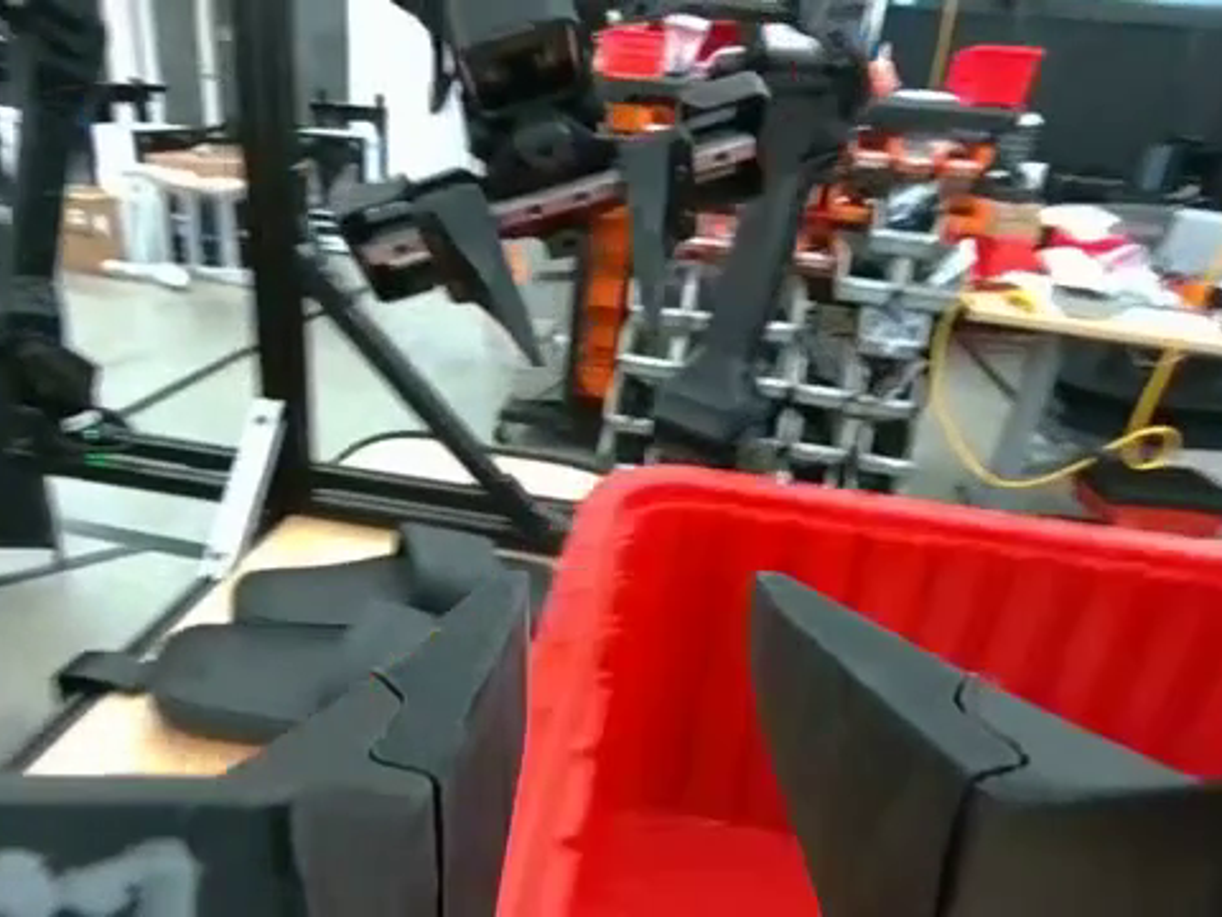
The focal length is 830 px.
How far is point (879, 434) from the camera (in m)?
2.25
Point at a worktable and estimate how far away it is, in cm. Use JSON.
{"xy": [120, 739], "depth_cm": 48.1}
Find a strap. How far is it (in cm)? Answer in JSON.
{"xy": [103, 673], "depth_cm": 52.2}
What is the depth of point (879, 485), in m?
2.29
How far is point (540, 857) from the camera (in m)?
0.20
